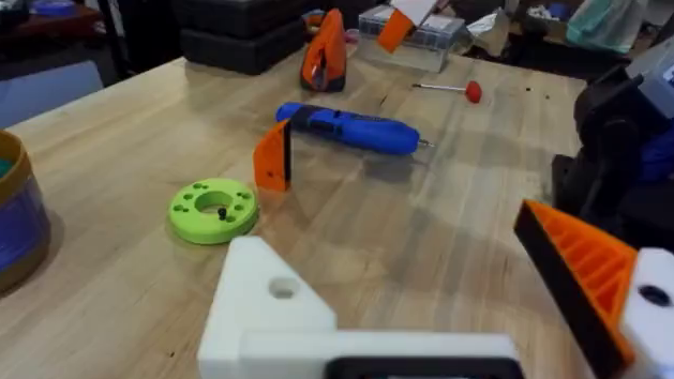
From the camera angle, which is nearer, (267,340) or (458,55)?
(267,340)

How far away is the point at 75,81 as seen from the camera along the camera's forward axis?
1.379 metres

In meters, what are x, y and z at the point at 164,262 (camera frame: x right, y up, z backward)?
(-0.161, -0.068, -0.362)

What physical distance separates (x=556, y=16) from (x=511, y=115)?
0.940 meters

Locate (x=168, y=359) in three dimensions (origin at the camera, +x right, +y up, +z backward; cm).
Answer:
(-12.5, -12.7, -28.9)

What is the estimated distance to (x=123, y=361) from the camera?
0.934 ft

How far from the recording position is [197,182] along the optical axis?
42.9 cm

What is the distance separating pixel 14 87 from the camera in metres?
1.266

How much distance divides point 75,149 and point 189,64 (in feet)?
1.065

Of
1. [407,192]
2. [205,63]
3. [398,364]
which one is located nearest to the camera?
[398,364]

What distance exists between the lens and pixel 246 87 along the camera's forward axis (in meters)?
0.691

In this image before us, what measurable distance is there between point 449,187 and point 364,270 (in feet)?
0.602

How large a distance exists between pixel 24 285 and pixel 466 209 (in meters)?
0.442

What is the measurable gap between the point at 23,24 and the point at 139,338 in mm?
1380

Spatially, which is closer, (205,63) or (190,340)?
(190,340)

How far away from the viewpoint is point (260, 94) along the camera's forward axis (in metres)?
0.670

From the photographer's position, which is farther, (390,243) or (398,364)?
(390,243)

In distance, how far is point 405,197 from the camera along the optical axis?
0.469 metres

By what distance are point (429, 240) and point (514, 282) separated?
8.9cm

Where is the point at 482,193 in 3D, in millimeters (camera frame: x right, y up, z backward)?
(181, -5, -486)

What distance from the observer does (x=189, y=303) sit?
0.328 meters

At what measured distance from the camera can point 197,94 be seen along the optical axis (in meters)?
0.653

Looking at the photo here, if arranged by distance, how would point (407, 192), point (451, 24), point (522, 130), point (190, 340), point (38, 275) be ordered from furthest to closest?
point (451, 24) → point (522, 130) → point (407, 192) → point (38, 275) → point (190, 340)
